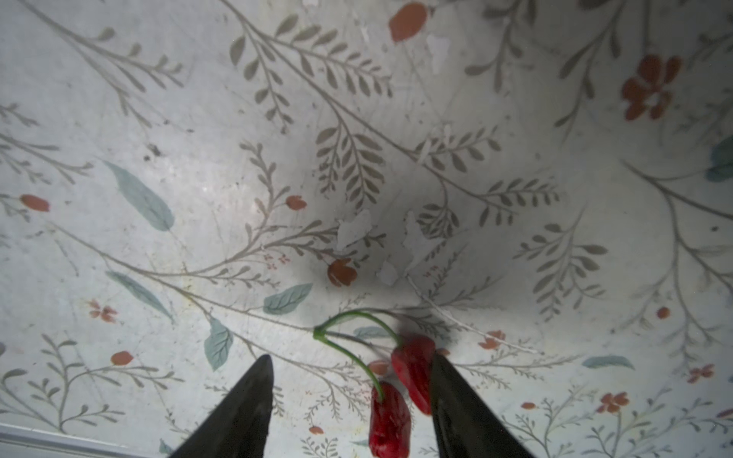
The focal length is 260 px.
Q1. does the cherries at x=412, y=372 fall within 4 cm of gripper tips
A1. yes

